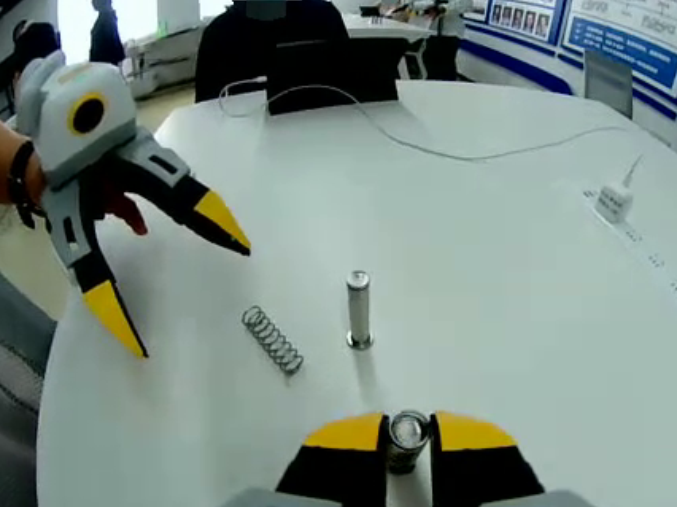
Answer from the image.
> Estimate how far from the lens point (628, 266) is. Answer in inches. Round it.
About 9 in.
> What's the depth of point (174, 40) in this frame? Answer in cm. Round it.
It's 323 cm away.
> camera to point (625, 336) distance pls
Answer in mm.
The camera is 183 mm from point (625, 336).
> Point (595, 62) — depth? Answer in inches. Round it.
Its depth is about 45 in.
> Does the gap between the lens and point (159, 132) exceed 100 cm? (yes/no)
No.
